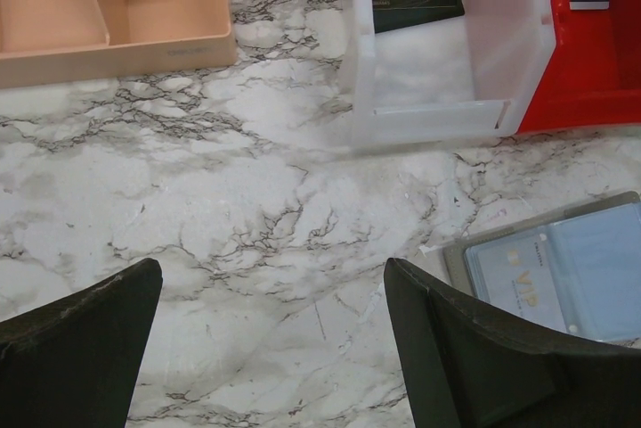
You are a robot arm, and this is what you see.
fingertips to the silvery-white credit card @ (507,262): 217 mm.
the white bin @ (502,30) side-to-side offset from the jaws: Right: 154 mm.
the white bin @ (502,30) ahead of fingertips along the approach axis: 188 mm.
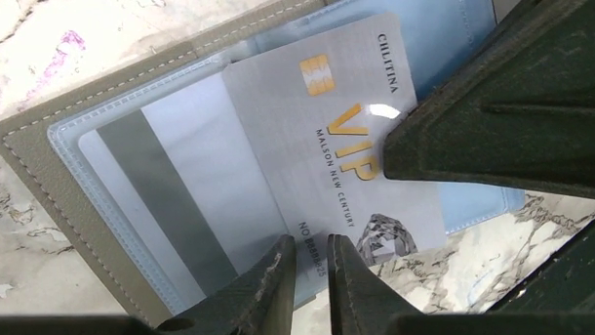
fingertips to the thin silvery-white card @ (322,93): 52 mm.
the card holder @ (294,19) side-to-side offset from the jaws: Left: 5 mm.
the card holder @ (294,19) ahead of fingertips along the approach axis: 45 mm.
